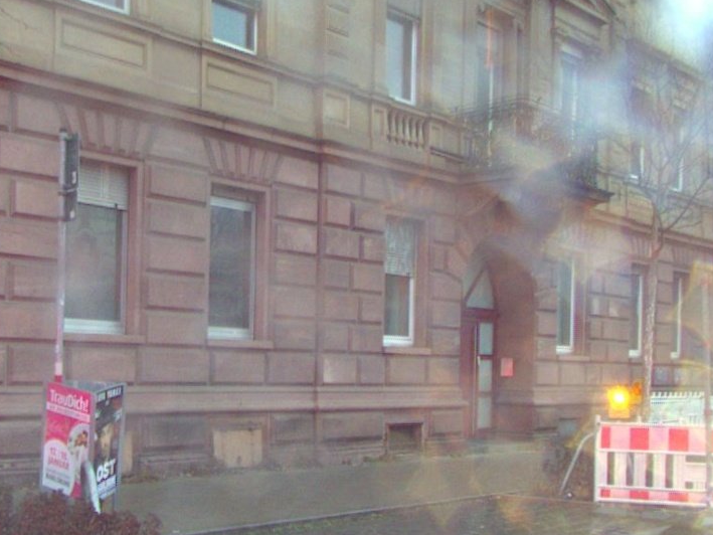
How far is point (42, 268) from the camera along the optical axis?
10300 millimetres

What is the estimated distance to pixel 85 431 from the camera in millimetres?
7449

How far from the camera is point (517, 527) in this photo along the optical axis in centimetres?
1025

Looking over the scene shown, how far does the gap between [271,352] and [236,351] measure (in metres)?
0.66

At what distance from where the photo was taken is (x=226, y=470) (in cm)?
1211

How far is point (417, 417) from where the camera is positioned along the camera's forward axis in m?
15.8

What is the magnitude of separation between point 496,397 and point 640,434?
693 cm

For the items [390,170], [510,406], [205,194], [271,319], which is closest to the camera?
[205,194]

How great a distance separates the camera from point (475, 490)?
1216 centimetres

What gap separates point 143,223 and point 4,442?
3.14 metres

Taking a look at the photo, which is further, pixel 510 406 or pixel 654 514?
pixel 510 406

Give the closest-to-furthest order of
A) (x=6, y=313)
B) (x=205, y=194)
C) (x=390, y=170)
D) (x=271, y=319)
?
(x=6, y=313) < (x=205, y=194) < (x=271, y=319) < (x=390, y=170)

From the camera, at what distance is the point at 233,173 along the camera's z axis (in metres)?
13.0

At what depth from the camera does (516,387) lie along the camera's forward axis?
1915 cm

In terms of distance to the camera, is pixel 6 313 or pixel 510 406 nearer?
pixel 6 313

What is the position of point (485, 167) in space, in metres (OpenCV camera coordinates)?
(1.89, -1.46, 16.66)

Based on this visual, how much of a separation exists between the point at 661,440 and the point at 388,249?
4.92 meters

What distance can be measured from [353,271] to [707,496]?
5.26 metres

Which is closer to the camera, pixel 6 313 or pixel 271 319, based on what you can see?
pixel 6 313

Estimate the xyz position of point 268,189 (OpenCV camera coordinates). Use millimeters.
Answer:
(-1190, -999, 13560)

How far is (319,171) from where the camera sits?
1434 centimetres

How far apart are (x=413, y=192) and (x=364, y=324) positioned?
2285 millimetres

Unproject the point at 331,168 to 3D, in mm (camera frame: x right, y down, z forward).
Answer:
(-383, -1321, 14423)
